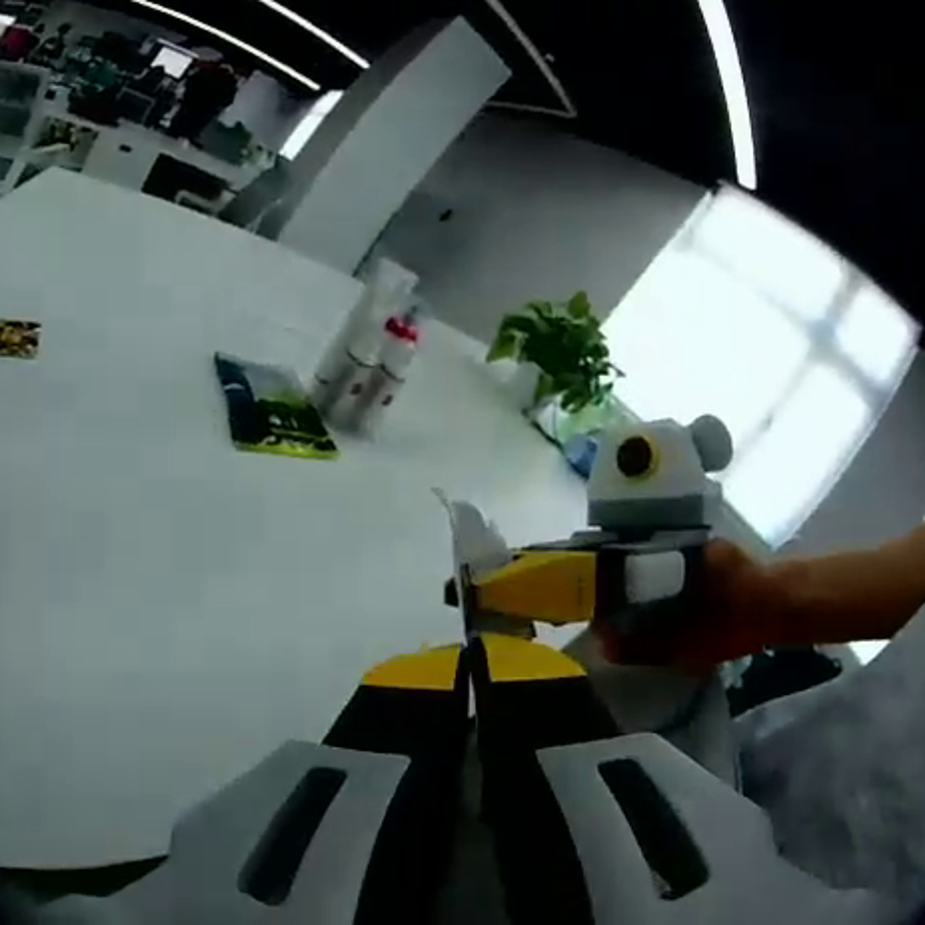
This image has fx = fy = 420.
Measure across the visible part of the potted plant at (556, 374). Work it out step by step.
Actual size ≈ 36.1 cm
Edge pixels: (529, 305), (572, 412)
Size in pixels = sqrt((572 - 529)^2 + (412 - 305)^2) = 115 px
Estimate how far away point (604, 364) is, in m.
1.160
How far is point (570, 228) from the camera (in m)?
2.633
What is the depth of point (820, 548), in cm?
164.8
